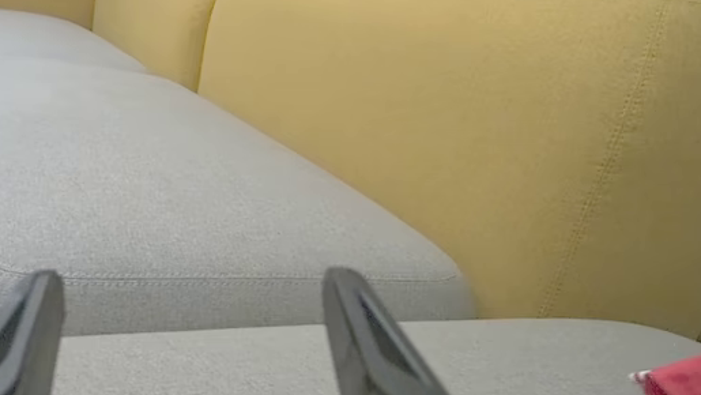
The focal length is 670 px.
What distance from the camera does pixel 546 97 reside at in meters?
0.789

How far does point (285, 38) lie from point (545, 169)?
65.2 cm

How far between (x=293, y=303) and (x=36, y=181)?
0.288m

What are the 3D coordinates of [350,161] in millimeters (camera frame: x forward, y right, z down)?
(1057, -4, -55)

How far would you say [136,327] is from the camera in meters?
0.534

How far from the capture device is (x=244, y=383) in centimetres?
35.1

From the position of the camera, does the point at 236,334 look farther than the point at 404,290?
No

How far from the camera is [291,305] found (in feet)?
2.045

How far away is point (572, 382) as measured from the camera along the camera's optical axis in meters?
0.469

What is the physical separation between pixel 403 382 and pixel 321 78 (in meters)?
1.099

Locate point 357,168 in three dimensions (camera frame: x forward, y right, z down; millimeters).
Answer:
(1036, 7, -43)

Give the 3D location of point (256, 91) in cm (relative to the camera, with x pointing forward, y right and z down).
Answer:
(135.1, -19.0, -21.3)

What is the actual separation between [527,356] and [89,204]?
1.294 ft

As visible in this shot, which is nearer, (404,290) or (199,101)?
(404,290)

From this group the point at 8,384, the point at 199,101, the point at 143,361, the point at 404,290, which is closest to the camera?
the point at 8,384

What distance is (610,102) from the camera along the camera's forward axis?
2.450 feet

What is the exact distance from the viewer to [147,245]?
0.576 m

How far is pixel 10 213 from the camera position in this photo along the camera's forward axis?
0.563 m

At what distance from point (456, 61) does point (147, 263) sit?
1.678 feet

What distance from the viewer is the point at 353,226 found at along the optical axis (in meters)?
0.751

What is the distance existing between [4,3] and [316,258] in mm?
2259

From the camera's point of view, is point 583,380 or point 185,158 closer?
point 583,380

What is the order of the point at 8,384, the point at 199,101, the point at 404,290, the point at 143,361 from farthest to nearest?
1. the point at 199,101
2. the point at 404,290
3. the point at 143,361
4. the point at 8,384
